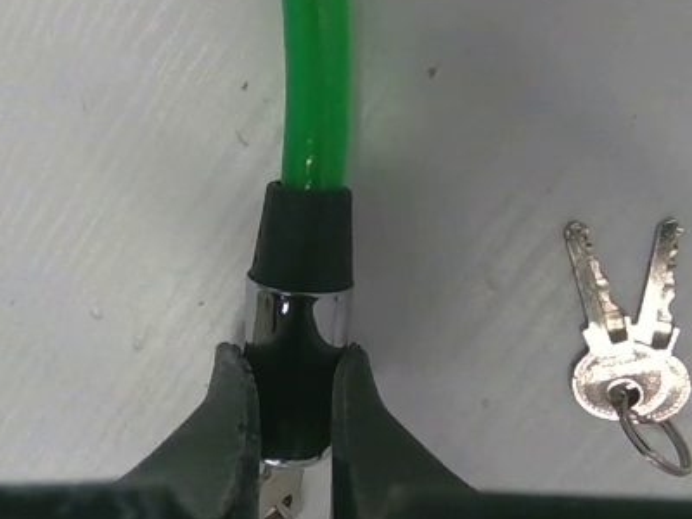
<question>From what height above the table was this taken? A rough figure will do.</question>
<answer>144 mm</answer>
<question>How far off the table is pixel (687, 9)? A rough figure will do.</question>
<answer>0 mm</answer>
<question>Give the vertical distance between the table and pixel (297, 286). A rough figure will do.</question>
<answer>19 mm</answer>
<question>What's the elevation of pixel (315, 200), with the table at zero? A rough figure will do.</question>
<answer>16 mm</answer>
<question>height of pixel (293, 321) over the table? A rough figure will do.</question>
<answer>19 mm</answer>
